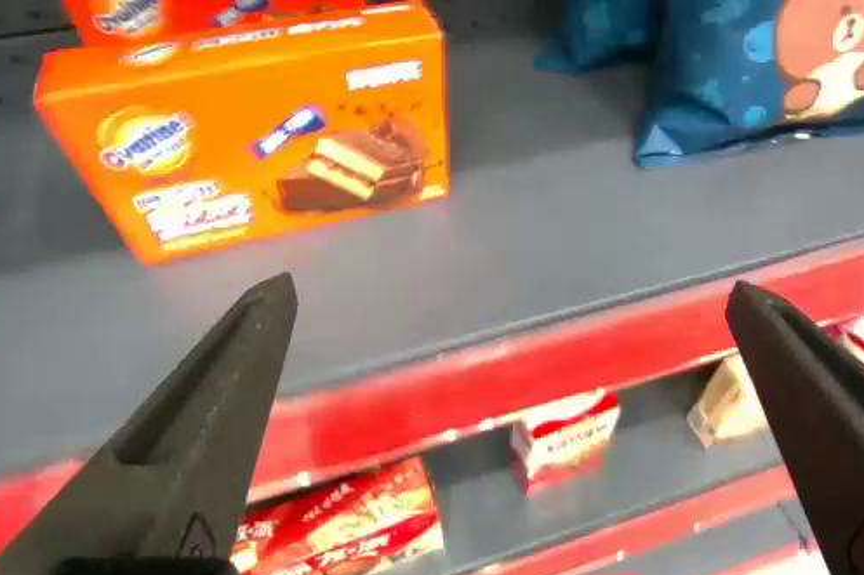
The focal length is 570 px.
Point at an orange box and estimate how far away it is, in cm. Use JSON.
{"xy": [247, 132], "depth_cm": 27.6}
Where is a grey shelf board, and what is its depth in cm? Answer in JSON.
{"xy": [569, 233], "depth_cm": 32.6}
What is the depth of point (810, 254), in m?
0.316
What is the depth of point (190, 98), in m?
0.255
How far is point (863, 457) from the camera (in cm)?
8.1
